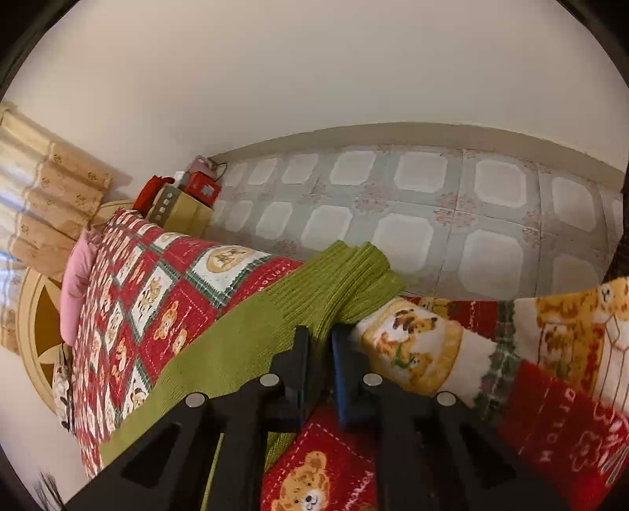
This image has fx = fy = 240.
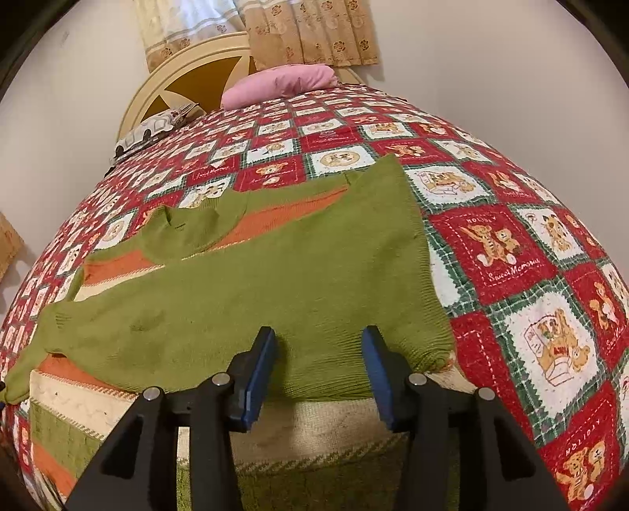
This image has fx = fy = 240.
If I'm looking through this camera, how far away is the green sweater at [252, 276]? Approx. 0.159 metres
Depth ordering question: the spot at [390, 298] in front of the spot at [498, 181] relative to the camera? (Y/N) Y
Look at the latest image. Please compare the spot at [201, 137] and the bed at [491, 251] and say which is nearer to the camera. The bed at [491, 251]
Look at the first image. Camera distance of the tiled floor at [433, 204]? Approx. 0.731 metres
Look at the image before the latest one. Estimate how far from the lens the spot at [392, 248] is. Approx. 0.758 metres
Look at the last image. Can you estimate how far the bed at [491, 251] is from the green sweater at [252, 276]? Approx. 0.173 metres
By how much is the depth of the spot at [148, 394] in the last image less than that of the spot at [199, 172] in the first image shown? 1.269 metres
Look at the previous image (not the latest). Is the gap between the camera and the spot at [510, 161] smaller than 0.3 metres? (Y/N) N
